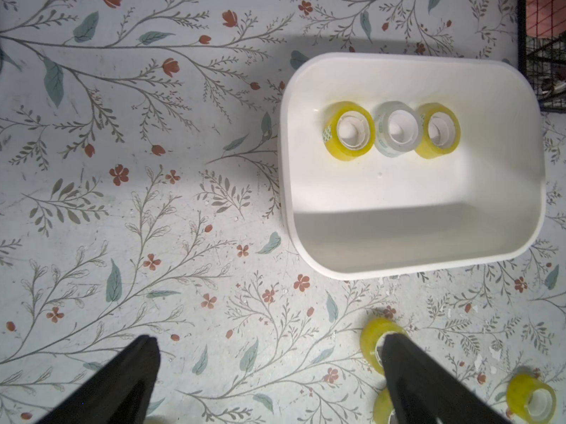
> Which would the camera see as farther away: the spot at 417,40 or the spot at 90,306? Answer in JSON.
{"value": "spot at 417,40"}
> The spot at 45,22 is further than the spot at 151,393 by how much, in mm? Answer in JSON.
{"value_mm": 105}
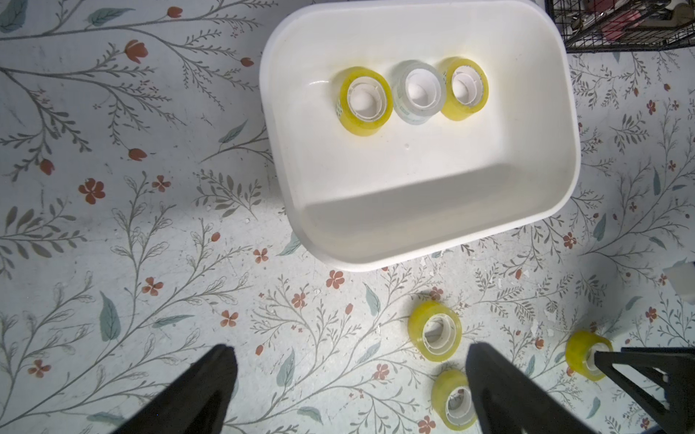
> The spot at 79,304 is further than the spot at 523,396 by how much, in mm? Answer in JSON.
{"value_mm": 116}
